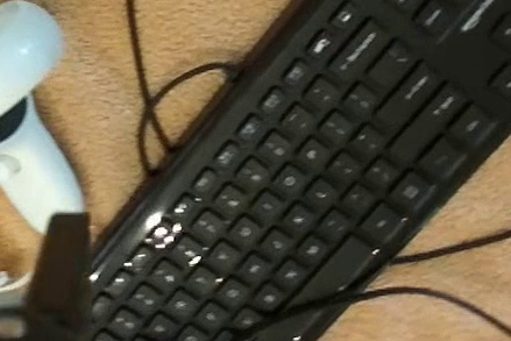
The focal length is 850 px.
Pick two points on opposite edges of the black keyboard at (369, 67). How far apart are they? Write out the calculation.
Real size ≈ 13.8 cm
Edge pixels: (295, 0), (478, 166)
Size in the image = sqrt((478 - 295)^2 + (166 - 0)^2) = 247 px
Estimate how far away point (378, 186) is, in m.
0.470
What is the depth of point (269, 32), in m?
0.455
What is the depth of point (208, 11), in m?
0.459
